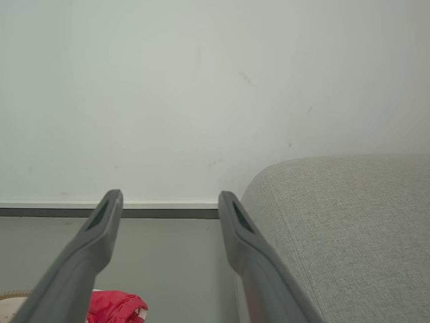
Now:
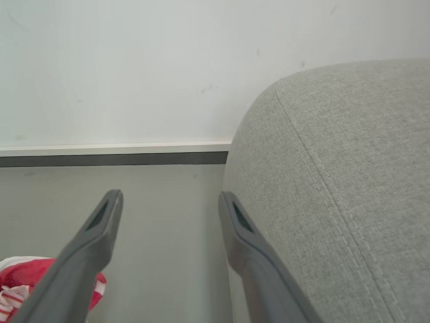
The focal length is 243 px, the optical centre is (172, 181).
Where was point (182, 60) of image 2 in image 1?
[198, 142]
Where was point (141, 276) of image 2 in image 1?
[164, 313]
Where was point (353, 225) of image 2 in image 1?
[302, 262]
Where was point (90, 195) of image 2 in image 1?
[119, 243]
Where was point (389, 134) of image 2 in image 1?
[325, 213]
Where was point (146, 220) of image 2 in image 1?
[167, 266]
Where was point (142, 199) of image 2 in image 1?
[163, 247]
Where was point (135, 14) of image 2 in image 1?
[166, 112]
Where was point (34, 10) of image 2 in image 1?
[93, 106]
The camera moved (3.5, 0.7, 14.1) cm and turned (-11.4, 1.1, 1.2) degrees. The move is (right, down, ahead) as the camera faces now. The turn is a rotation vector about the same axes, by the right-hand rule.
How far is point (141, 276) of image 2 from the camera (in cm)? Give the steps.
In image 1: (164, 313)
Lens distortion: small
With the camera's turn undone = (164, 313) rotated by (11.4, -1.1, -1.2) degrees = (162, 256)
Parallax in x = 162 - 141 = 21 px
Pixels from centre = 162 - 172 = -10 px
Depth = (focal length × move right - pixels from centre × move ahead) / parallax = (243 × 3.5 - (-10) × 14.1) / 21 = (850.5 - (-141)) / 21 = 991.5 / 21 = 47.2 cm
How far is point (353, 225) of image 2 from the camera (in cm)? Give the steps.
In image 1: (302, 262)
Lens distortion: too large to triangulate
Depth ≈ 13.4 cm
